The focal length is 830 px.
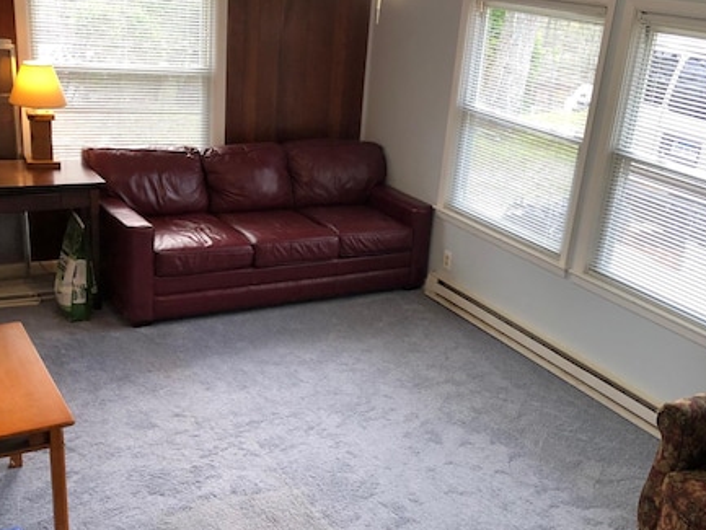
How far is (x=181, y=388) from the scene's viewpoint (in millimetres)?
3992

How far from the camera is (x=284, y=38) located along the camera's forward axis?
5.55 metres

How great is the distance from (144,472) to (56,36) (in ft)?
9.09

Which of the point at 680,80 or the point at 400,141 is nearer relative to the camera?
the point at 680,80

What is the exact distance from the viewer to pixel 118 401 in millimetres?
3831

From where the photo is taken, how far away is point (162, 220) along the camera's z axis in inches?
196

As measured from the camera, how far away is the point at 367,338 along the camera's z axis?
15.4 ft

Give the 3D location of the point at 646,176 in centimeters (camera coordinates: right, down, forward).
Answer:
(142, -43, 396)

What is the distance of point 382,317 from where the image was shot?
16.4 ft

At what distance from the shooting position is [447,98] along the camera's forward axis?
518 cm

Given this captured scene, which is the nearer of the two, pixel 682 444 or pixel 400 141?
pixel 682 444

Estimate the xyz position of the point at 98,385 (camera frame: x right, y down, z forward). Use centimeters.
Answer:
(-118, 57, 397)

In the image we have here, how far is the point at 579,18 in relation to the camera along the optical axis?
4187 millimetres

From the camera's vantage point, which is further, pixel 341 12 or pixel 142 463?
pixel 341 12

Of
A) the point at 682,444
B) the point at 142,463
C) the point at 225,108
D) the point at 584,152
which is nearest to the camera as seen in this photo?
the point at 682,444

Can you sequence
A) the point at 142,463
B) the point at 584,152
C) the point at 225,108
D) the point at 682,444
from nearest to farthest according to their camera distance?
the point at 682,444
the point at 142,463
the point at 584,152
the point at 225,108

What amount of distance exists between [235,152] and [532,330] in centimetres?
216

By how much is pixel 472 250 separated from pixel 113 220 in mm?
2075

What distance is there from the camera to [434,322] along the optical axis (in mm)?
4989

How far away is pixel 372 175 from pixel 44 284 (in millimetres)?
2186

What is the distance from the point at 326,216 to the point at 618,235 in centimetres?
194

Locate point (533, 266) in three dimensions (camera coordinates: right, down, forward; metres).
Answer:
(1.02, 0.01, 4.63)

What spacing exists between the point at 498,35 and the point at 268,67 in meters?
1.59
